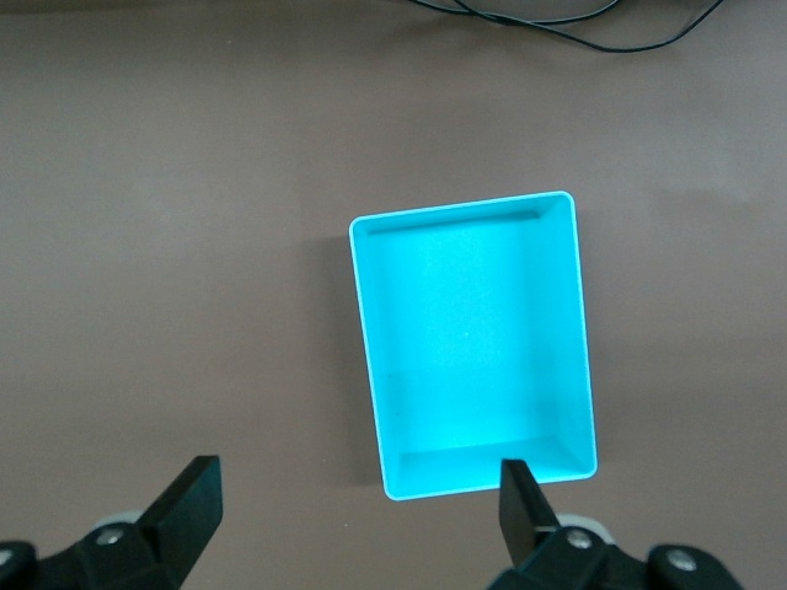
1. How much further along its pointing direction must the tool tip go to reach the level of the turquoise bin at [578, 346]? Reply in plain English.
It's 35.0 cm.
2. Should the end effector go left or right so it's aligned with the turquoise bin at [578, 346]? Reply in plain English.
My answer: right.
